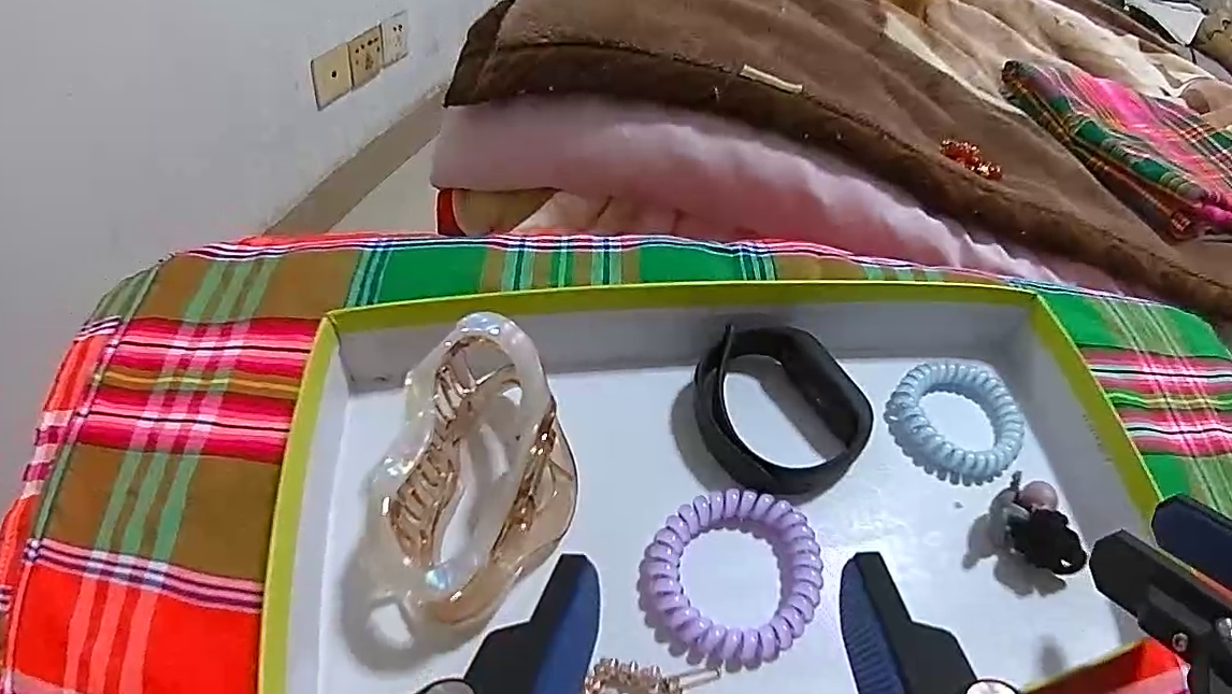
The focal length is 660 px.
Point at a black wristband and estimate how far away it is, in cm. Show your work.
Pixel: (806, 362)
Edge pixels: (712, 346), (841, 475)
Size in the image = sqrt((841 - 712)**2 + (475 - 346)**2) = 182 px
Physical size ~ 6.3 cm
Depth = focal length * physical size / size in the image = 660 * 6.3 / 182 = 22.8 cm
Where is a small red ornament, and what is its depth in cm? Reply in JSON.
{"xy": [961, 153], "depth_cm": 46.2}
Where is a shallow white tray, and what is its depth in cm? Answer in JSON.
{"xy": [620, 352], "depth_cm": 23.6}
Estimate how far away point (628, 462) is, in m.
0.21
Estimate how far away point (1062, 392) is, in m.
0.24
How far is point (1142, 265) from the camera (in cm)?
41.2
